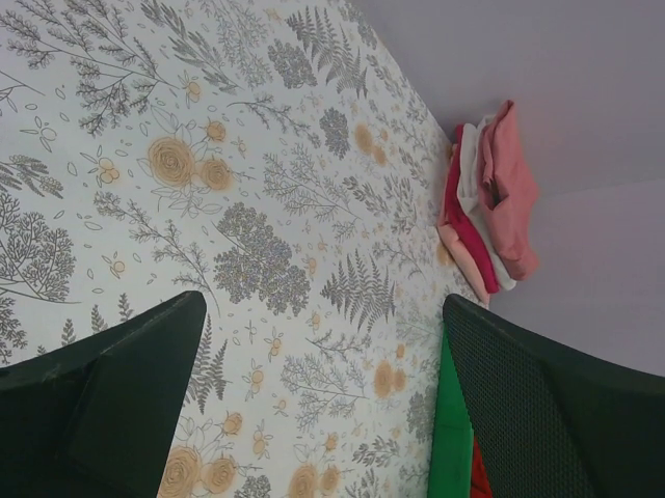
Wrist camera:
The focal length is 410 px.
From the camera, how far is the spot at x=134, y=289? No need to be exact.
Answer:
29 centimeters
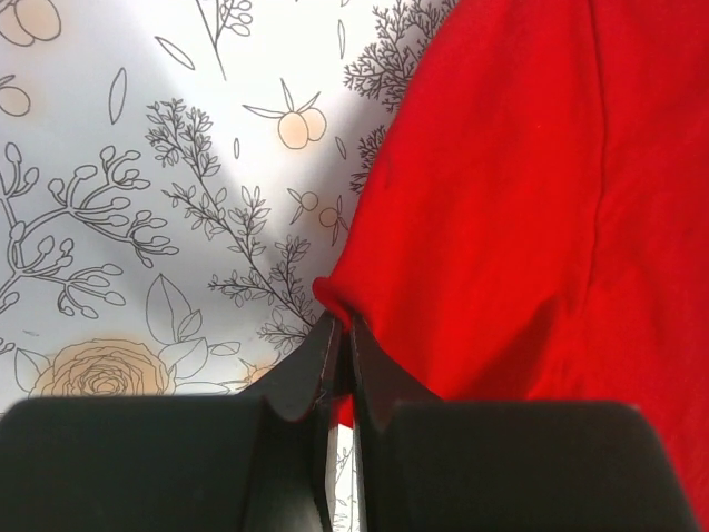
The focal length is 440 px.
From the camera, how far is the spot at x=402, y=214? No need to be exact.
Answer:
15 centimeters
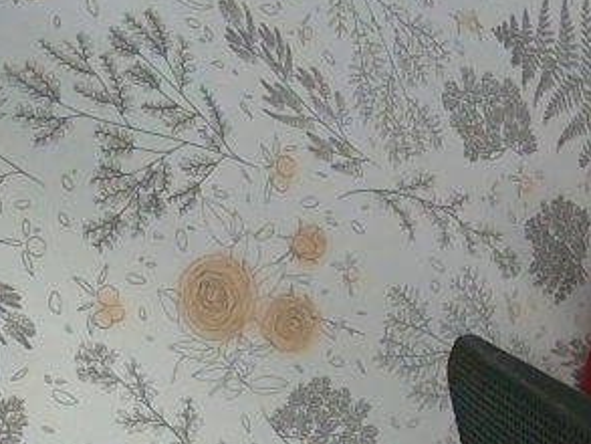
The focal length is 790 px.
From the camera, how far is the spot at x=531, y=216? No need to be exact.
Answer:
47 centimeters
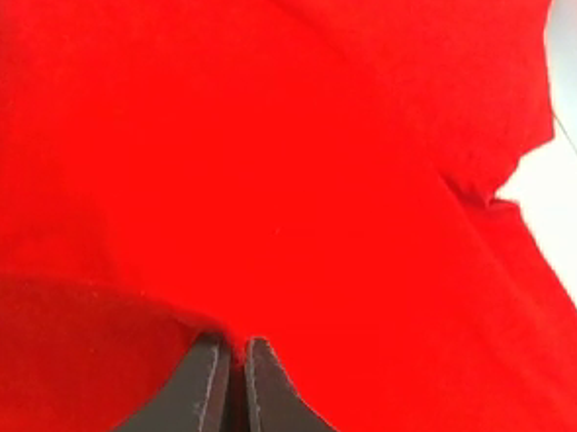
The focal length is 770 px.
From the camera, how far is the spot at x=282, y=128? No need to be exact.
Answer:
32 centimeters
